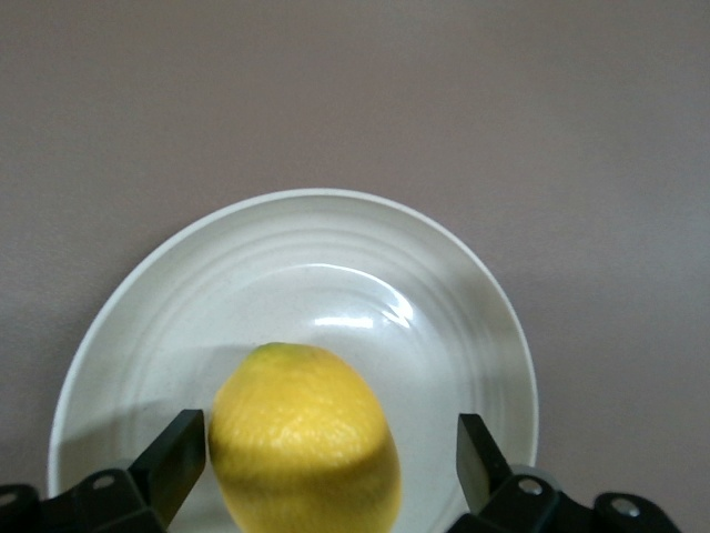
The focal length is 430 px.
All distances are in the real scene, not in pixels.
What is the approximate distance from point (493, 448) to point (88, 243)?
166mm

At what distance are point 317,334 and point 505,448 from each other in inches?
4.17

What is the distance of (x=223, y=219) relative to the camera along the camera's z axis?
0.537 feet

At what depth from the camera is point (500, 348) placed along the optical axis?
20.7cm

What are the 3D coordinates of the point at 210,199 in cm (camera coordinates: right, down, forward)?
(-6.5, -3.1, 18.7)

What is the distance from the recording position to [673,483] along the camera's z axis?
10.41 inches

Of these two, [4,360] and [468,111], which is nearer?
[4,360]

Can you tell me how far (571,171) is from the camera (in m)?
0.257

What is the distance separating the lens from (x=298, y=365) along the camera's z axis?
14.3 cm

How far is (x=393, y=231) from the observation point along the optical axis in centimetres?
19.4

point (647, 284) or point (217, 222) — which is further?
point (647, 284)

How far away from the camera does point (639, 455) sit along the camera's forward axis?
0.257 metres

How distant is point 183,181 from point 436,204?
0.403 feet

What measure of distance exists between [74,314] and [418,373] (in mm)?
149

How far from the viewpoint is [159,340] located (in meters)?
0.167

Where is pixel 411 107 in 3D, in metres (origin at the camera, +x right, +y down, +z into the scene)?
(0.027, -0.086, 0.224)

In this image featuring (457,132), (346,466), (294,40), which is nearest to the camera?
(346,466)
